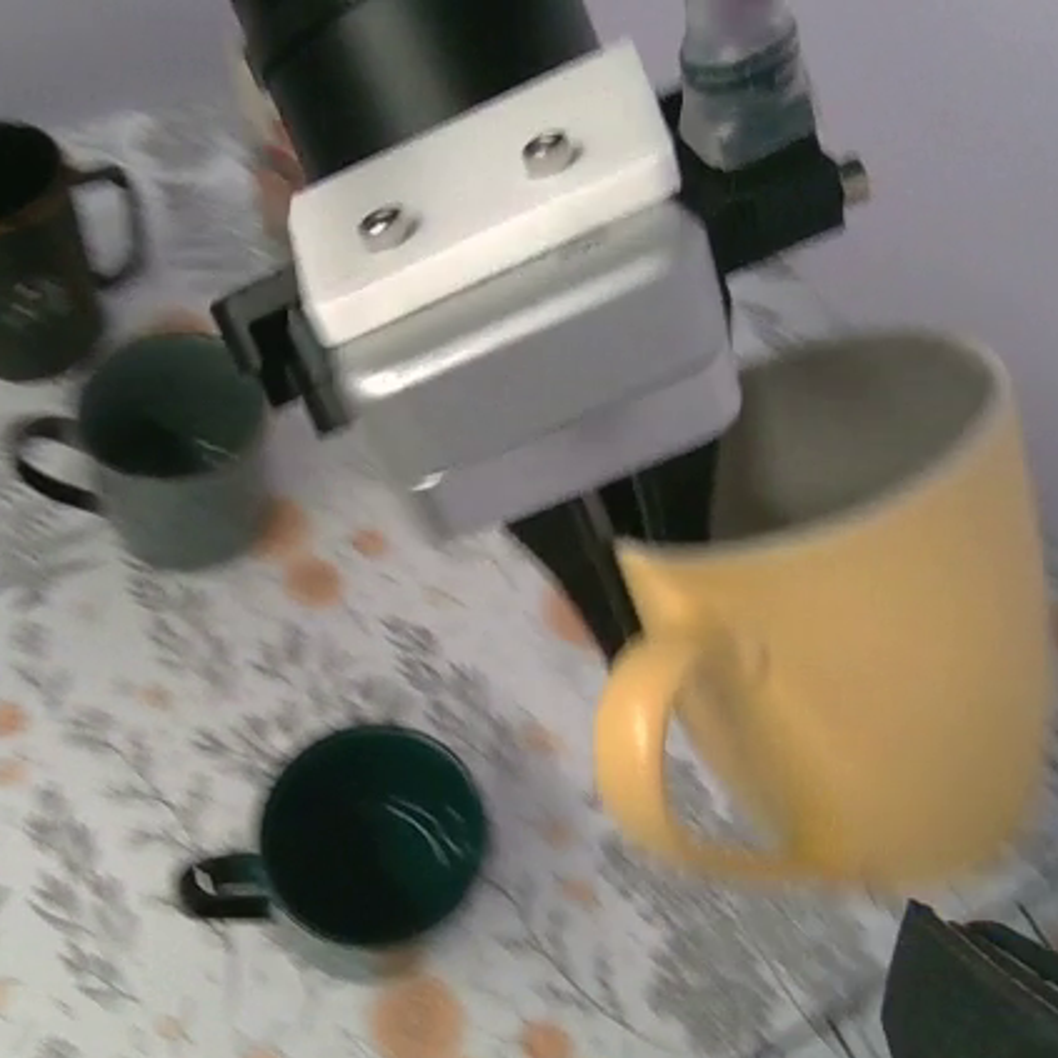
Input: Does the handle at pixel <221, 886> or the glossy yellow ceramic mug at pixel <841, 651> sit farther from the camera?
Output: I think the handle.
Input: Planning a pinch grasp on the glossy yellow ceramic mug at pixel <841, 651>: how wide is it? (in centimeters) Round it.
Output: 7 centimeters
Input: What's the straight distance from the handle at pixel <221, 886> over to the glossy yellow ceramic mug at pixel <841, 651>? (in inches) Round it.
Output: It's about 11 inches.
